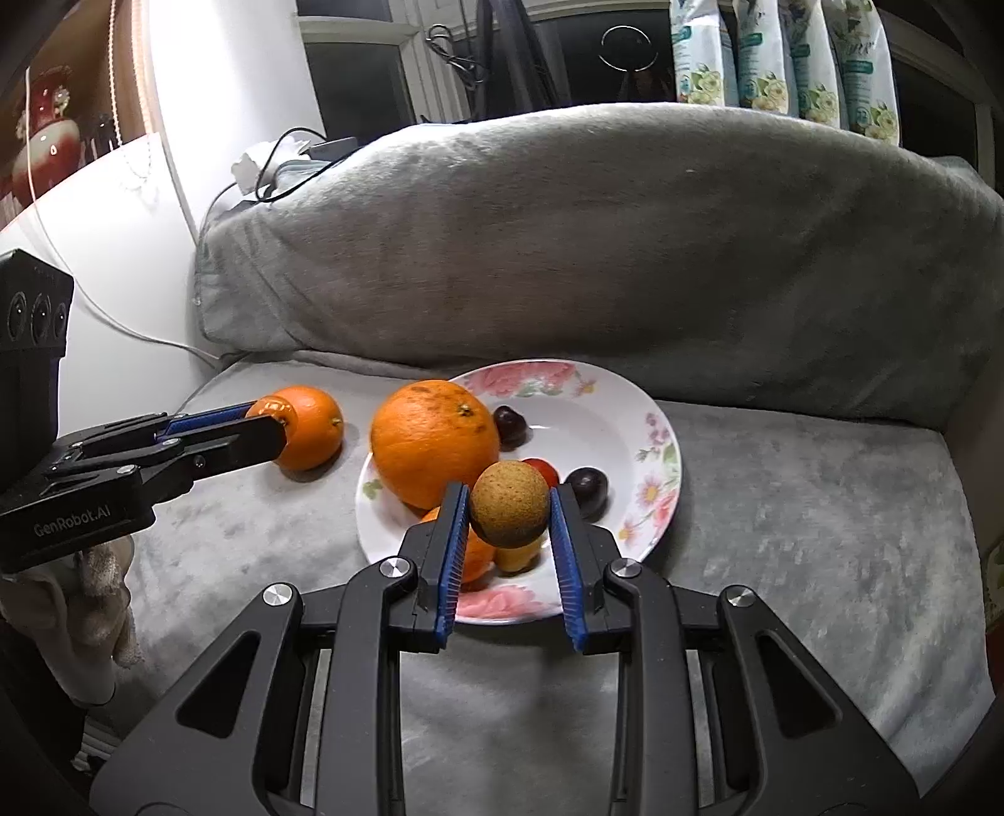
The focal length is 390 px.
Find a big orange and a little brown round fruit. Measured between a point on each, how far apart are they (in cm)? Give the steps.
Big orange: pixel (433, 434), depth ≈ 18.5 cm
Little brown round fruit: pixel (510, 503), depth ≈ 11.0 cm
Offset across the image ≈ 3.8 cm
Depth offset = 18.5 − 11.0 = 7.5 cm
Total distance = √(offset across the image² + depth offset²) = √(3.8² + 7.5²) = 8.4 cm
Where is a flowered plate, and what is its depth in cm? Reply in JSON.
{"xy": [590, 417], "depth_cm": 23.5}
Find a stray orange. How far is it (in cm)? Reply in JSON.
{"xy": [312, 420], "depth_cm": 24.6}
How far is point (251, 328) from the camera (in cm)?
40.8
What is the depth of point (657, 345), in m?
0.237
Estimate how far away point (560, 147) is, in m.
0.178
